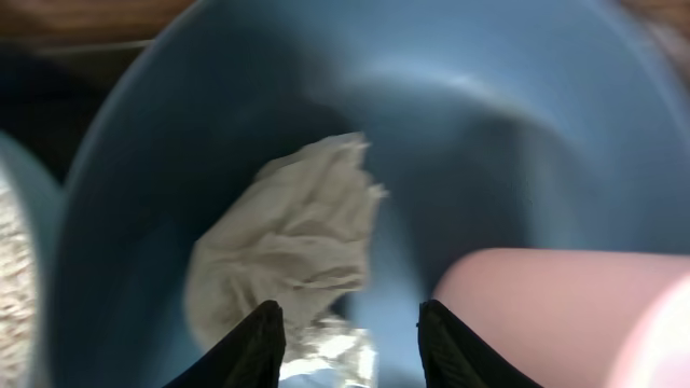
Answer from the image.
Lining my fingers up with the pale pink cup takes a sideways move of 2.1 in right.
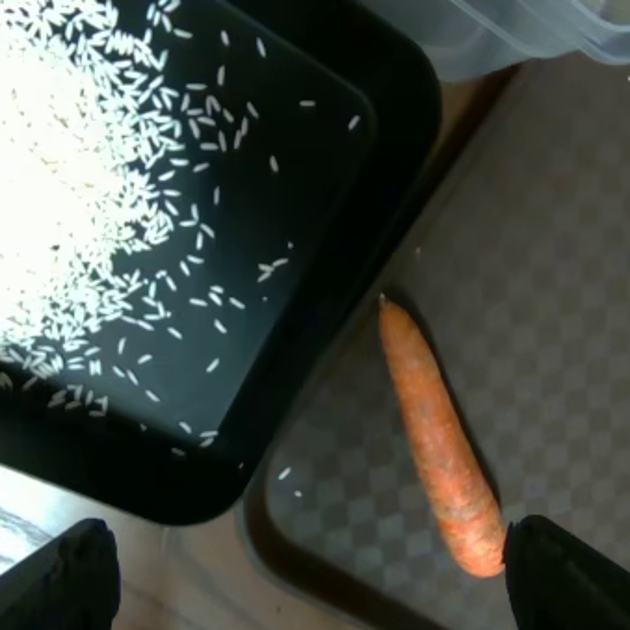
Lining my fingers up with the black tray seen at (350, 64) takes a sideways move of 0.6 in right.
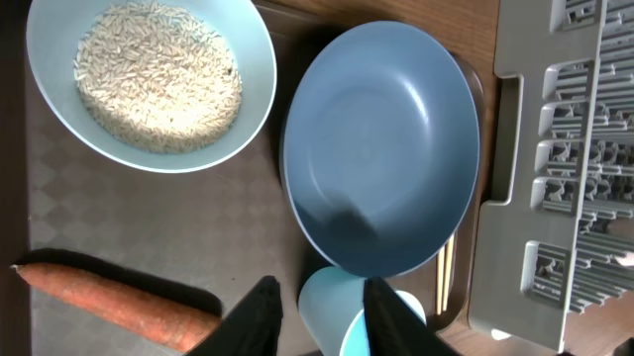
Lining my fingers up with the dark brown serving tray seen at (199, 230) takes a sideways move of 3.4 in left.
